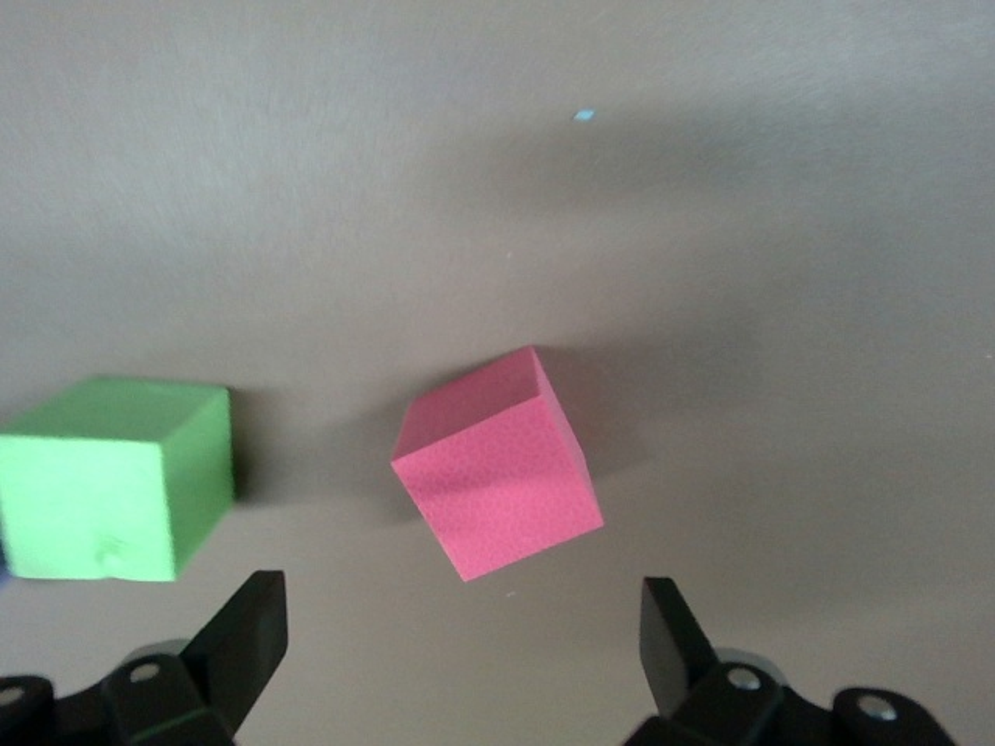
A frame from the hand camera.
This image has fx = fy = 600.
### Would turning the camera left swing it away from or toward the green block at (112, 481)?
Toward.

### Suppose the green block at (112, 481) got nudged directly toward the red block at (499, 467). Would it move to the left or right in the image?
Right.

